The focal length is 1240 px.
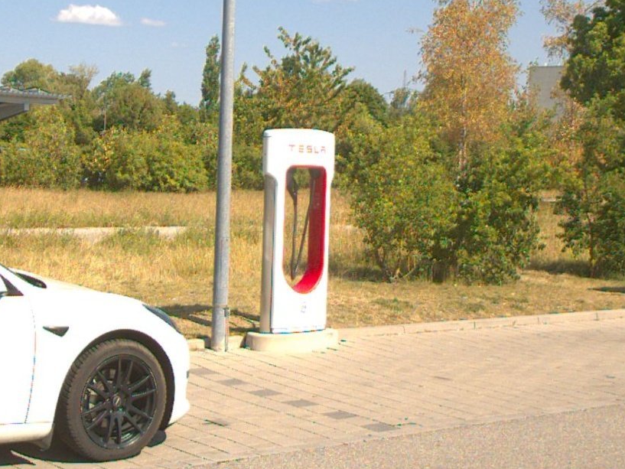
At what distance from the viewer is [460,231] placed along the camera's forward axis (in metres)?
15.4

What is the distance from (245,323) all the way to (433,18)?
25.9 m

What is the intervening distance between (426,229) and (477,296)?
3.38ft

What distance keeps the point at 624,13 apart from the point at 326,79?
59.4ft

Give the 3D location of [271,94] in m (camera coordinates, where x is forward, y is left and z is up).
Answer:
(40.81, 1.35, 4.42)

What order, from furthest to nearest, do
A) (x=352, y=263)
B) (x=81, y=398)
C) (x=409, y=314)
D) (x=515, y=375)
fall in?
(x=352, y=263)
(x=409, y=314)
(x=515, y=375)
(x=81, y=398)

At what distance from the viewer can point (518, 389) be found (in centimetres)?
954

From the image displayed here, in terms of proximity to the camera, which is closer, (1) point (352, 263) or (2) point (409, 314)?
(2) point (409, 314)

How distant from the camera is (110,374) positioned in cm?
677

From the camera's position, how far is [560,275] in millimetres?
17891

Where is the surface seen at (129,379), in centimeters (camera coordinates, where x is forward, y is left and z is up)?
(679, 101, -76)

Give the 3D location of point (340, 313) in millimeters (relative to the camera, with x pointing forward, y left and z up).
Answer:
(12301, -273, -735)

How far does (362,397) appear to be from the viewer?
8.85 meters

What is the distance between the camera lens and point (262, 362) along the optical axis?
9.95 metres

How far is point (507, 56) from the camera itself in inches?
1610

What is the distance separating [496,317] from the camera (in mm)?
12983

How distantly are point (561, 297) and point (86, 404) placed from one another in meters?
9.27

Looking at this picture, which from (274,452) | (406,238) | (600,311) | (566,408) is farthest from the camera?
(406,238)

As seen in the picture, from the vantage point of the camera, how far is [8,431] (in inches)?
249

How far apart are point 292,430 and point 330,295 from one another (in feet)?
18.9

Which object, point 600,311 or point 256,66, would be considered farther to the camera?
point 256,66

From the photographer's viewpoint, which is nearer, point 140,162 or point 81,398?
point 81,398

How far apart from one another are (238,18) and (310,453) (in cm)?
433
